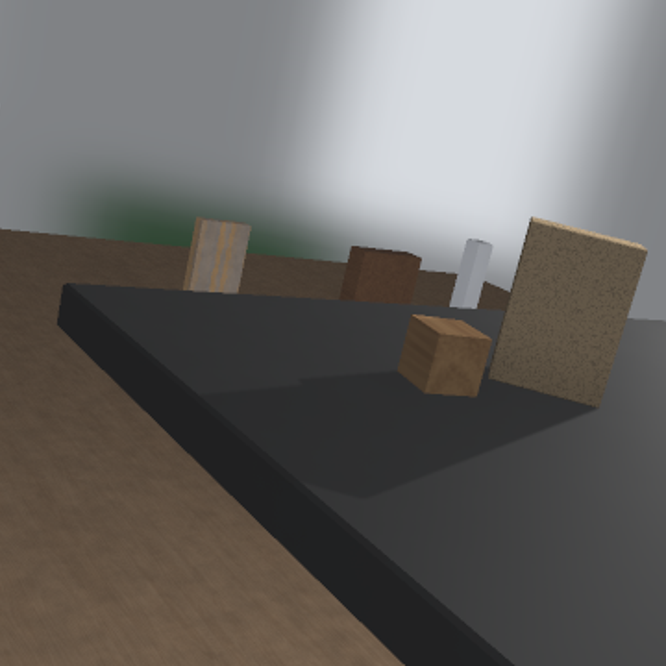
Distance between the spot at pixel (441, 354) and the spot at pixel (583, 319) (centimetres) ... 10.7 cm
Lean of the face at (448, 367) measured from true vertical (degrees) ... 0°
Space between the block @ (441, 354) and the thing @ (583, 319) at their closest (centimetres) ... 3.1 cm
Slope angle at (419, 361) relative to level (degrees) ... 90°
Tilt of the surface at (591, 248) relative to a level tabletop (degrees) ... 89°
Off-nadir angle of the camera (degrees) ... 75°
